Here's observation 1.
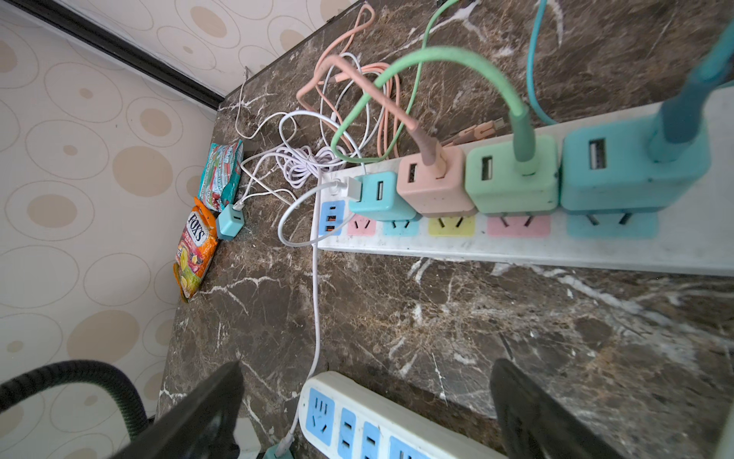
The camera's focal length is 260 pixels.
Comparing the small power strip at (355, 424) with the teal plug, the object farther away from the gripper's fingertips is the teal plug.
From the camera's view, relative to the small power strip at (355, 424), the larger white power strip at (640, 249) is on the right.
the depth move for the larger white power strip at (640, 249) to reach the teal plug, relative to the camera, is farther
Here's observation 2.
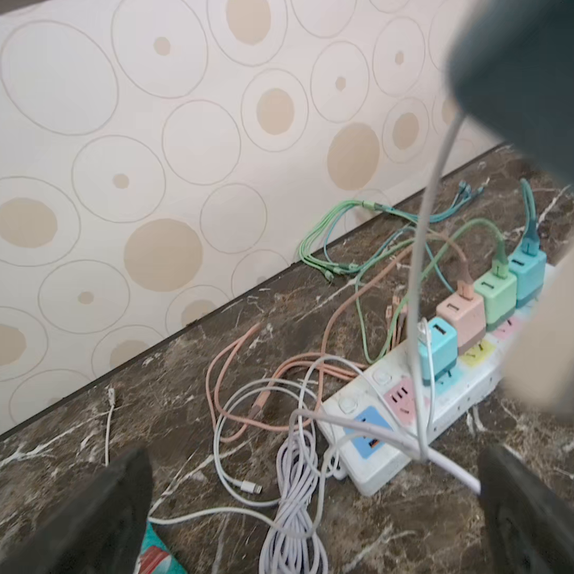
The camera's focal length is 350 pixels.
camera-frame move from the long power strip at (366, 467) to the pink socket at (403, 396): 4 cm to the right, 4 cm up and 4 cm forward
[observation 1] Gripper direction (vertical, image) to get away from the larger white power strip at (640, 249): down.
